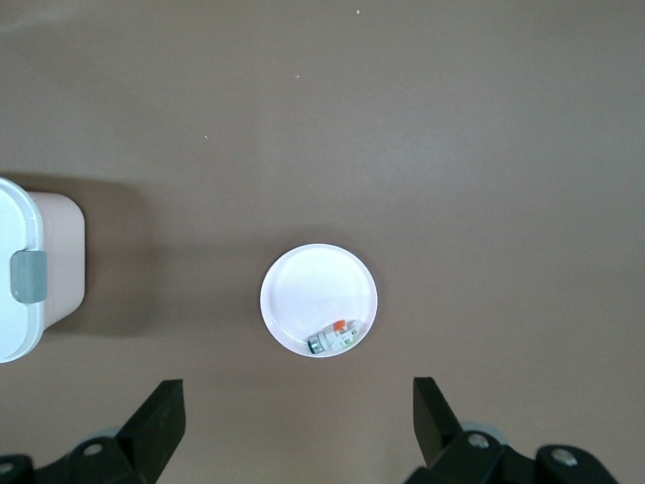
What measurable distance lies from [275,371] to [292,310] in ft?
0.368

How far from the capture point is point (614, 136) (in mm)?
593

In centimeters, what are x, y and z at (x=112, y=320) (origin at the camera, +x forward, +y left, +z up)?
(64.4, 35.3, -12.7)

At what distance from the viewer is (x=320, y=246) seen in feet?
2.006

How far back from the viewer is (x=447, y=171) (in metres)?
0.605

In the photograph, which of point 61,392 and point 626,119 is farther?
point 61,392

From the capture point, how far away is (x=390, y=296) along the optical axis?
631 millimetres

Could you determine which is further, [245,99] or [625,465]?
[625,465]

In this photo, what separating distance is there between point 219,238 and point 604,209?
610mm

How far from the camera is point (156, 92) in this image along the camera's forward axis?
0.596 metres

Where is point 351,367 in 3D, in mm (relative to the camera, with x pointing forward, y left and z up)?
(648, -44, -206)

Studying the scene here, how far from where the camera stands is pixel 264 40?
0.584 meters

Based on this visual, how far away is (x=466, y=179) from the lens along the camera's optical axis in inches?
23.85

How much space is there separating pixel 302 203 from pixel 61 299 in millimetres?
378

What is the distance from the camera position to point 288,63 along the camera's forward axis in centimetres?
58.8

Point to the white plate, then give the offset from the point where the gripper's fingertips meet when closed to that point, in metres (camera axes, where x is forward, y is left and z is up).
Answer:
(318, 282), offset (0.463, -0.002, -0.003)

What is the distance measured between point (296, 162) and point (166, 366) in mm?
402
